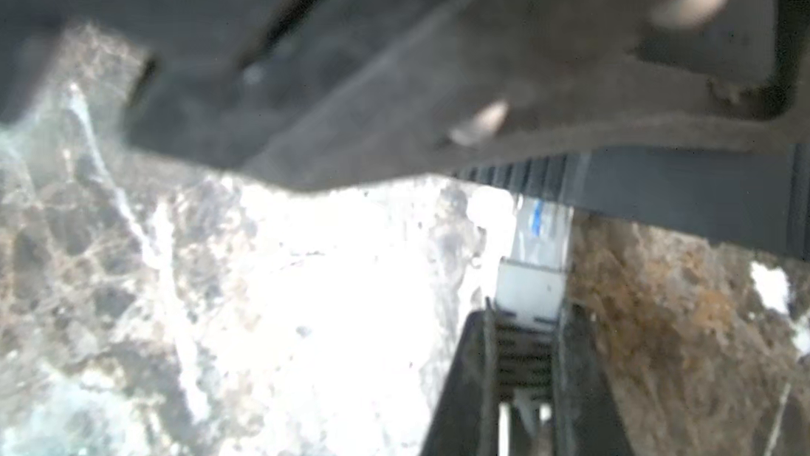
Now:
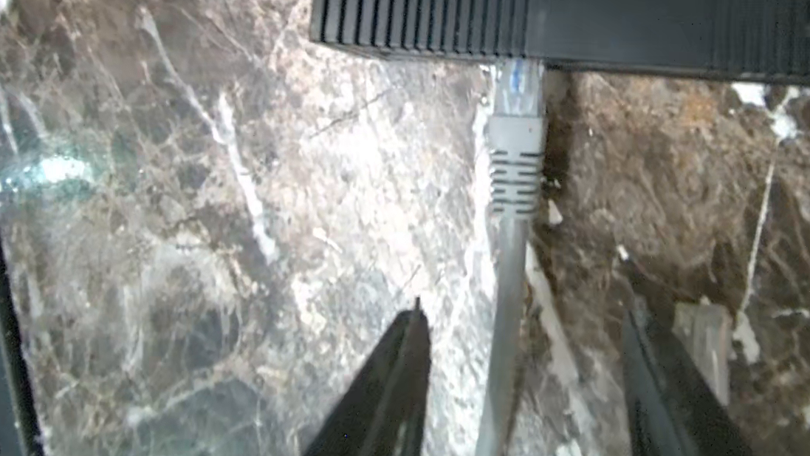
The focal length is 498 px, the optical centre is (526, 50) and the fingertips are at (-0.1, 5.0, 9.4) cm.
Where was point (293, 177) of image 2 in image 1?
[237, 321]
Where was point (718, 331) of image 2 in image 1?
out of view
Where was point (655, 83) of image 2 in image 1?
[671, 271]
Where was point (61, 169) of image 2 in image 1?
out of view
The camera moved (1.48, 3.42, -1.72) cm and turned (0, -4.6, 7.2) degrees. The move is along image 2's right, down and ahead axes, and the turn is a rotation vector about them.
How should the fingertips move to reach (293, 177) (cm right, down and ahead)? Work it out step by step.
Match in image 1: (237, 321)
Lens distortion: small
Corrected for the turn = (237, 321) rotated by (0, 4.6, -7.2) degrees = (322, 341)
Shift in y = 341 − 177 = 164 px
Pixels from centre = 341 − 50 = 291 px
Depth = (focal length × move down − pixels from centre × move ahead) ÷ shift = (498 × 3.42 − 291 × (-1.72)) ÷ 164 = (1703.16 − (-500.52)) ÷ 164 = 2203.68 ÷ 164 = 13.4 cm
Right of the camera ≈ -6.3 cm
Down from the camera ≈ 3.2 cm
From the fingertips = (right, down, depth) − fingertips = (-6.3, 3.2, 13.4) − (-0.1, 5.0, 9.4) = (-6.2, -1.8, 4.0) cm
Between the fingers? no
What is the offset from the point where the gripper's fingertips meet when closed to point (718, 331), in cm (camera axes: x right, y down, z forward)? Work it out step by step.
Match in image 1: out of view, so can't triangulate
Depth ≈ 11.3 cm
Right of the camera ≈ 4.4 cm
Down from the camera ≈ 6.0 cm
From the fingertips = (right, down, depth) − fingertips = (4.4, 6.0, 11.3) − (-0.1, 5.0, 9.4) = (4.5, 1.0, 1.9) cm
Between the fingers? maybe
